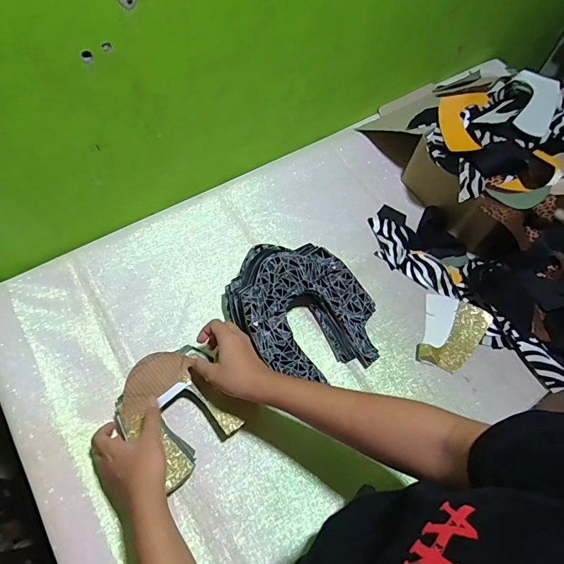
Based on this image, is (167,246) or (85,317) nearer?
(85,317)

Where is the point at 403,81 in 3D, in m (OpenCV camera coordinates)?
(0.249, -0.411, 0.824)

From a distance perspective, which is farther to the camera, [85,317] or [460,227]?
[460,227]

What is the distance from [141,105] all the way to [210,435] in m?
0.454

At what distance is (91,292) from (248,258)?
254 millimetres

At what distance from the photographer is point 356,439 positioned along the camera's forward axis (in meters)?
0.397

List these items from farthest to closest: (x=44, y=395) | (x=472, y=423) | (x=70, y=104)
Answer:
(x=44, y=395), (x=70, y=104), (x=472, y=423)

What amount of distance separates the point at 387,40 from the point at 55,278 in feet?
2.263

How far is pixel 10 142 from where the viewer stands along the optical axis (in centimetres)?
47.1

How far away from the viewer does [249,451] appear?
540 millimetres

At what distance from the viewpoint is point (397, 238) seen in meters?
0.696

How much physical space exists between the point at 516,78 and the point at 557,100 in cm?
8.8

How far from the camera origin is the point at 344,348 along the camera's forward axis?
60.3 cm

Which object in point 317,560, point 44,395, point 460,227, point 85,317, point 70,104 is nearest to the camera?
point 317,560

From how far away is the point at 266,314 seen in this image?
1.854 ft

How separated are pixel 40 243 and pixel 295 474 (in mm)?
516

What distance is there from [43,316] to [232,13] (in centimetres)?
49.8

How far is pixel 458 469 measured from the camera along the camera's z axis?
34.7cm

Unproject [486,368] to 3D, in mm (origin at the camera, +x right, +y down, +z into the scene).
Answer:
(313, 132, 615)

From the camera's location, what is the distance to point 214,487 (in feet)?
1.709

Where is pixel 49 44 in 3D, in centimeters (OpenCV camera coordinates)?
(-24.5, -25.1, 42.4)

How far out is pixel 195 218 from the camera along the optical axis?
702 millimetres

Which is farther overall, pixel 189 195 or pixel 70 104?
pixel 189 195
